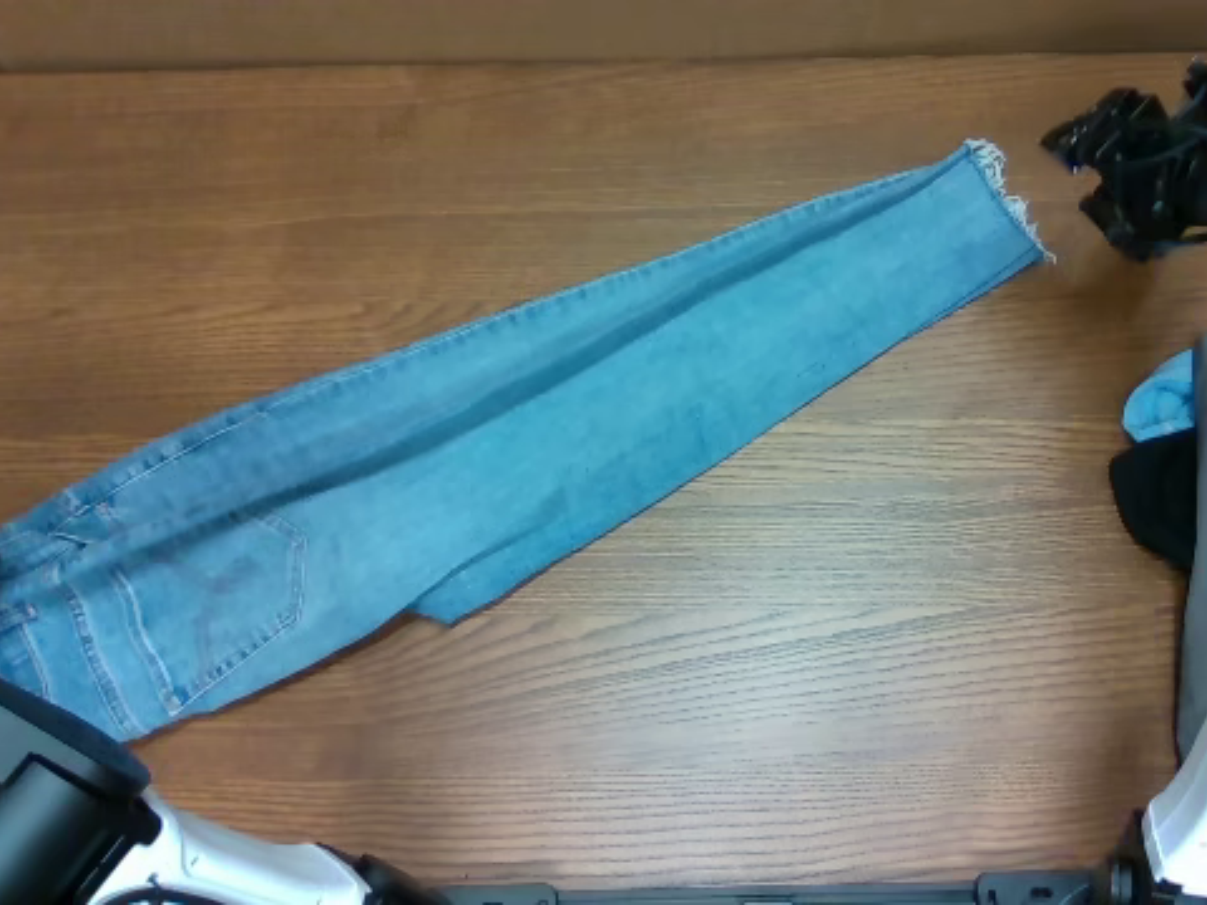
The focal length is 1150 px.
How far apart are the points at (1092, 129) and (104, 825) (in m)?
0.739
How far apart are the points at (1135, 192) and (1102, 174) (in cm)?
2.7
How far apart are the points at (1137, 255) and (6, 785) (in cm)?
78.5
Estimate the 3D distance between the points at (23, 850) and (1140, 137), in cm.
78.2
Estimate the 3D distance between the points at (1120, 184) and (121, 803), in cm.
72.3
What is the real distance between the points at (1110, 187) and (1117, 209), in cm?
2.3
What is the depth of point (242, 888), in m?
0.575
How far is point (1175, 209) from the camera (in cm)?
78.9
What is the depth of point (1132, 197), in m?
0.819
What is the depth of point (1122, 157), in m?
0.815
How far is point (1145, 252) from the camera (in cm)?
86.2
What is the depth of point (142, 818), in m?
0.496
